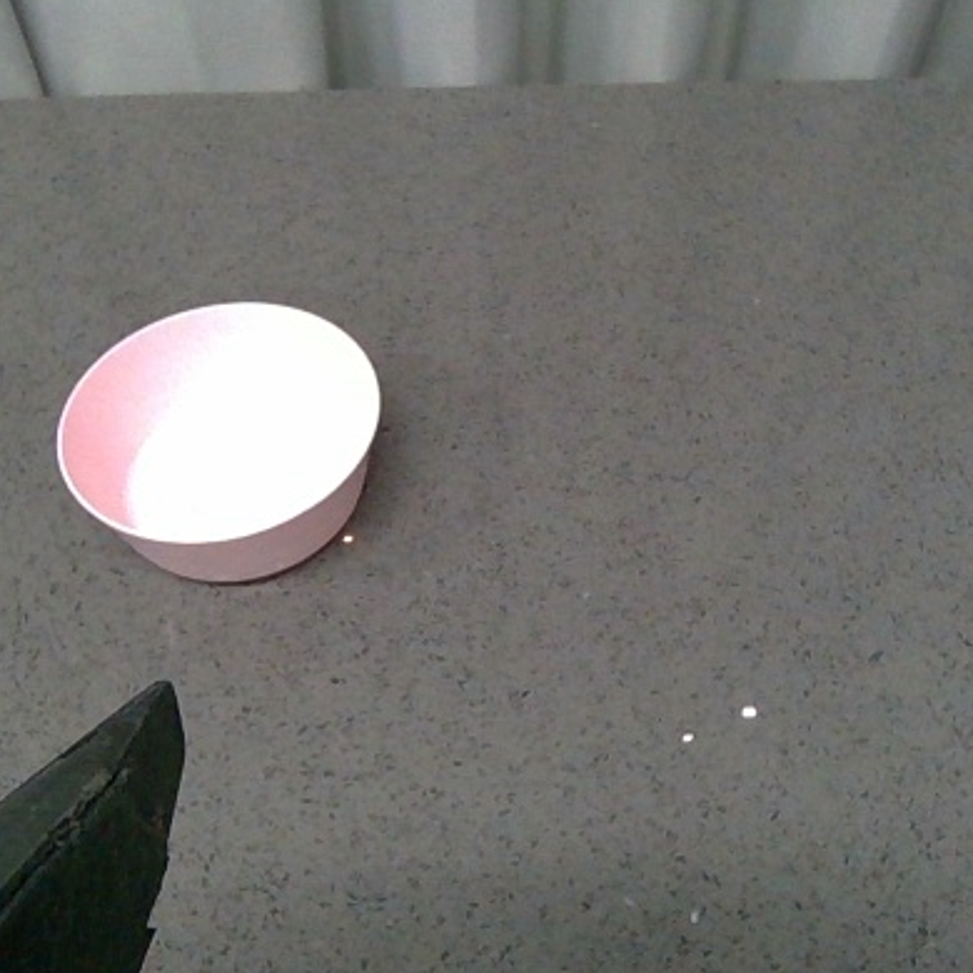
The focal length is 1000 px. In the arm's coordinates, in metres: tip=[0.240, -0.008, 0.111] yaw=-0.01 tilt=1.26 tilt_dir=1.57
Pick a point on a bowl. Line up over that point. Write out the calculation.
Bowl: pixel (218, 435)
Spot straight below the gripper: below the image
Error right in the image ~ -0.130 m
Error up in the image ~ 0.249 m
Image right, in the arm's axes = (cos(yaw), sin(yaw)) = (cos(-0.01), sin(-0.01)) = (1.000, -0.010)
Image up, in the arm's axes = (-sin(yaw), cos(yaw)) = (0.010, 1.000)
Move = error right * image right + error up * image up = -0.130 * (1.000, -0.010) + 0.249 * (0.010, 1.000) = (-0.128, 0.250) m
New position = tip + move = (0.240, -0.008) + (-0.128, 0.250) = (0.112, 0.242) m
Distance to move = sqrt((-0.128)**2 + 0.250**2) = 0.281 m
Lined up already (within 0.02 m)? 0.281 >= 0.02, so no
